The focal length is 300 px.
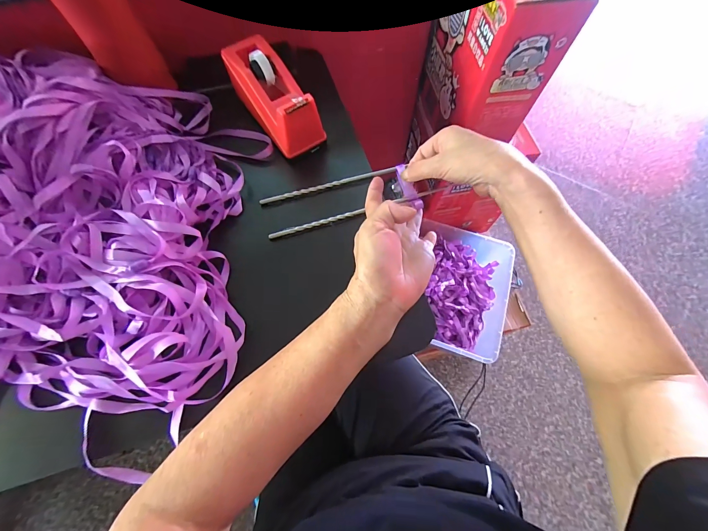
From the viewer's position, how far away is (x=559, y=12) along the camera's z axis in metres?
0.35

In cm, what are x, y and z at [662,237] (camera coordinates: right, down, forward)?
(126.4, -11.3, 123.2)

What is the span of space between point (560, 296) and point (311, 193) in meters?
0.29

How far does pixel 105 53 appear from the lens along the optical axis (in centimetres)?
37.9

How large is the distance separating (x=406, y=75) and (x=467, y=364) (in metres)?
0.86

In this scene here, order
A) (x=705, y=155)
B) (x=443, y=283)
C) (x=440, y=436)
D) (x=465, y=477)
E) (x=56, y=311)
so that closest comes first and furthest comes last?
(x=56, y=311) < (x=465, y=477) < (x=440, y=436) < (x=443, y=283) < (x=705, y=155)

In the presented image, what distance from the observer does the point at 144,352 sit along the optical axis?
0.26 m

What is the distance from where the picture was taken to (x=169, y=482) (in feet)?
0.68

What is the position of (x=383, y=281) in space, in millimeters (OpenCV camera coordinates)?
(25, 14, 252)

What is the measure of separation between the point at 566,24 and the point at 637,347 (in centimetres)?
38.2

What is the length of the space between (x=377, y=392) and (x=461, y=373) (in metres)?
0.69

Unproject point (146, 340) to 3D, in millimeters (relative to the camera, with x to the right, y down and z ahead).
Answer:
(-182, 66, 265)

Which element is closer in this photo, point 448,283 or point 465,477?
point 465,477

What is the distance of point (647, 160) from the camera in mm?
1450

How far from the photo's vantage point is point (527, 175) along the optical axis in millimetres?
268

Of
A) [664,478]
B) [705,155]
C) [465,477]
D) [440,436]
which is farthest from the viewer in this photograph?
[705,155]

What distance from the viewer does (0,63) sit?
33.3cm

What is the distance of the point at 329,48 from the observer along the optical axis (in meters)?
0.51

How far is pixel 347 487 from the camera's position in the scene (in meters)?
0.37

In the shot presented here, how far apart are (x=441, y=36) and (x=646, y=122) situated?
1.72 m

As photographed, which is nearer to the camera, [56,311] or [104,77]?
[56,311]

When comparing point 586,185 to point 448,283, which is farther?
point 586,185

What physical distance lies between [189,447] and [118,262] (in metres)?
0.19
